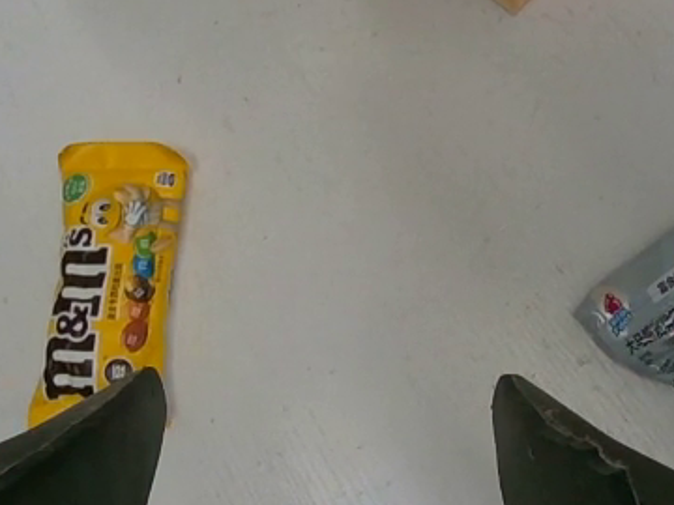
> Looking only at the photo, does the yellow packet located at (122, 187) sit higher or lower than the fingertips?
higher
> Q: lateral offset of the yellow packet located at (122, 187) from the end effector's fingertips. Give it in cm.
10 centimetres to the left
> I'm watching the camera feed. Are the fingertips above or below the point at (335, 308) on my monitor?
below
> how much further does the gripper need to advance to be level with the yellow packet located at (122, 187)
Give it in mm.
176 millimetres
